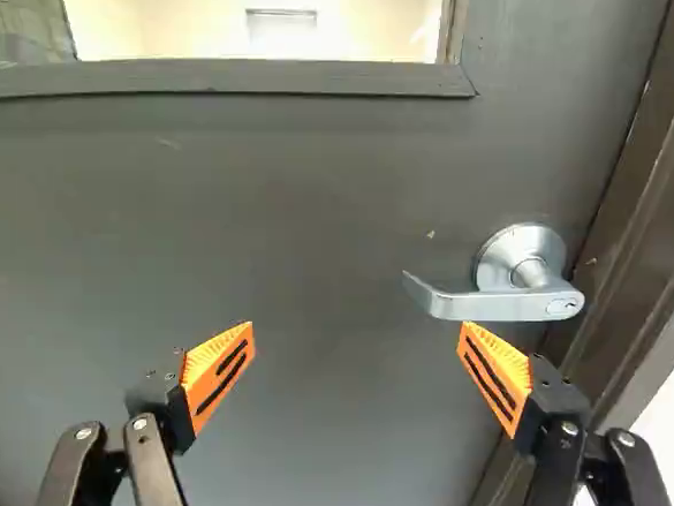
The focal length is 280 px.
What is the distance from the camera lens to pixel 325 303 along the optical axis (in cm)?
28.3

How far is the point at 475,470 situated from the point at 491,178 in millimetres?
456

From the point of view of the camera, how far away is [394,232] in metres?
0.254

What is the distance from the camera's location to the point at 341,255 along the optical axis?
26.2cm

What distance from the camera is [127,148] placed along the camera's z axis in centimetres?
23.1

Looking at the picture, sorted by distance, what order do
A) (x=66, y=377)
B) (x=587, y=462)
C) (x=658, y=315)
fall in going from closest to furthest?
(x=587, y=462), (x=658, y=315), (x=66, y=377)

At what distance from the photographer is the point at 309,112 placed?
22.0 cm

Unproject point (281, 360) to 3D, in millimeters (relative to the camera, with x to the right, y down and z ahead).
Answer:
(-64, 124, 312)

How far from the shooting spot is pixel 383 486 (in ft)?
1.371

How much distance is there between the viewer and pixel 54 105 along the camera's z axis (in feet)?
0.715

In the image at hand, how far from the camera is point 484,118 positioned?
8.58 inches

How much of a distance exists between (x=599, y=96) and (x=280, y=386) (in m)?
0.417

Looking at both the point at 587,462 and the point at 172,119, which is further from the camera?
the point at 172,119

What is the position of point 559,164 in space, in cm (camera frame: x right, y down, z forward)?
(19.2, -7.7, 22.9)

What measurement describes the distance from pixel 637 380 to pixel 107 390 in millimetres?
558

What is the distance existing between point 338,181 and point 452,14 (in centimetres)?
14.1

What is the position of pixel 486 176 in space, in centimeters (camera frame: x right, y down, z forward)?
(13.0, -6.6, 23.5)

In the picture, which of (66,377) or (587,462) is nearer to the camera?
(587,462)

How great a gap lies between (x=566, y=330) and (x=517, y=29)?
27.7 cm

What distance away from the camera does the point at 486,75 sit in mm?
207

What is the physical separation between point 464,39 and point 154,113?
236 millimetres

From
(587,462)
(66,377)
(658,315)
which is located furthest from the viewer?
(66,377)

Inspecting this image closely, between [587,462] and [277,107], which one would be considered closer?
[587,462]
